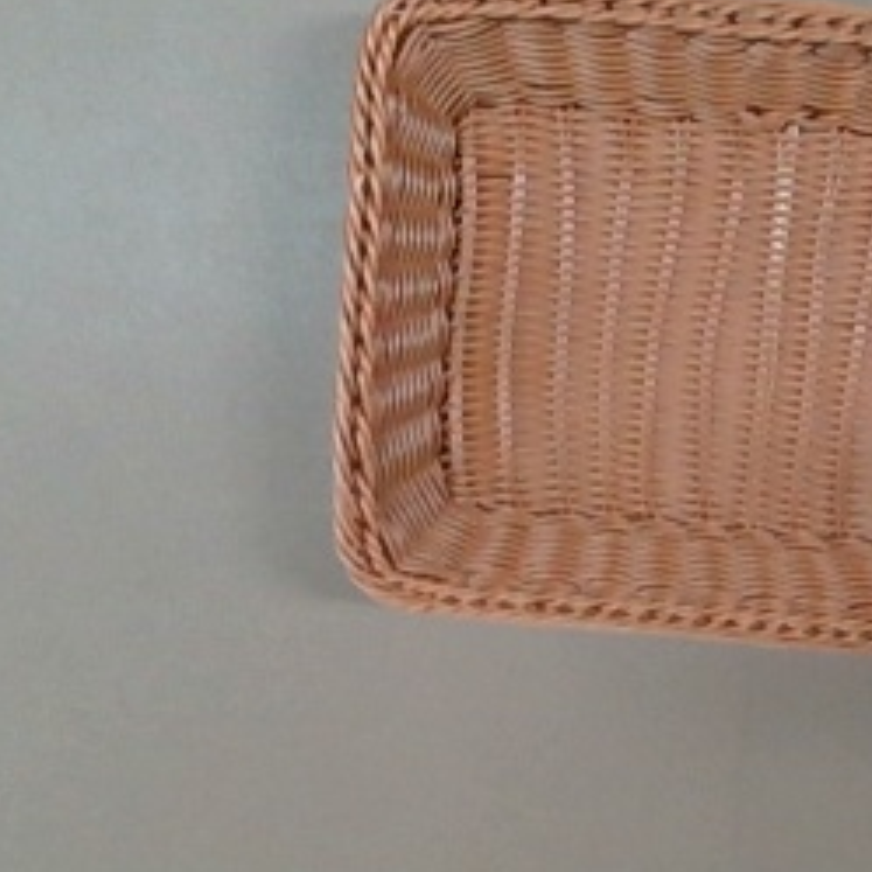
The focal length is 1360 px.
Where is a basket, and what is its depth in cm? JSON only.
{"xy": [772, 320], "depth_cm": 58.2}
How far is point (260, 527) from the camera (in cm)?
59.9
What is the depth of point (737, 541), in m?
0.59
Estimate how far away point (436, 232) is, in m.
0.56
